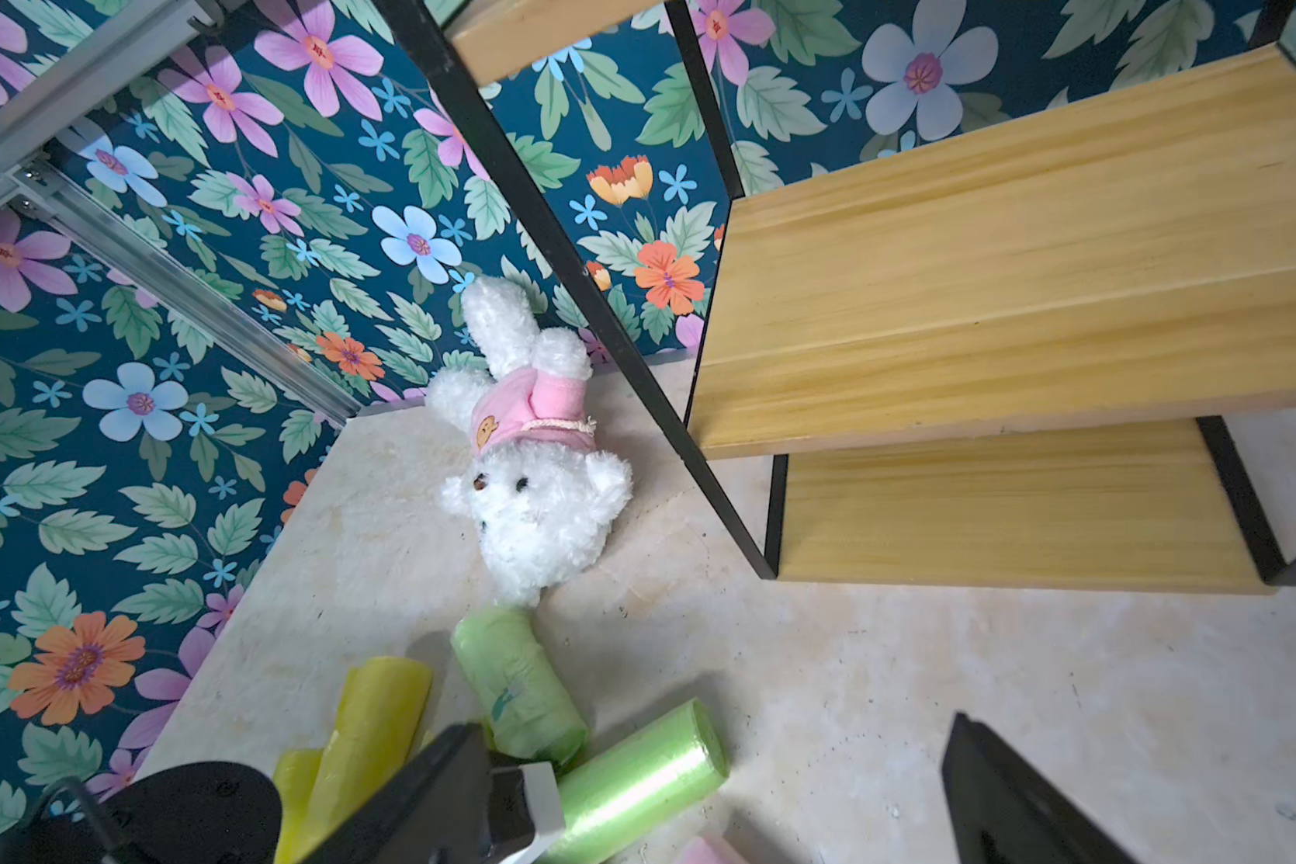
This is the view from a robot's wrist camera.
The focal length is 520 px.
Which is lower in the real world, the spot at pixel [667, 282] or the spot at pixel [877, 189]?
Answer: the spot at pixel [667, 282]
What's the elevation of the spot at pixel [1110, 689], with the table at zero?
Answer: 0.0 inches
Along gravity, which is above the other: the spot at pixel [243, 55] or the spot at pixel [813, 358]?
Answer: the spot at pixel [243, 55]
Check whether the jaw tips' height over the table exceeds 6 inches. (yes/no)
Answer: yes
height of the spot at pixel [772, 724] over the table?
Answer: 0.0 inches
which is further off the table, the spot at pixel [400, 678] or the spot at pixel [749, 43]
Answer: the spot at pixel [749, 43]
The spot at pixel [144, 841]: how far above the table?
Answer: 9.5 inches
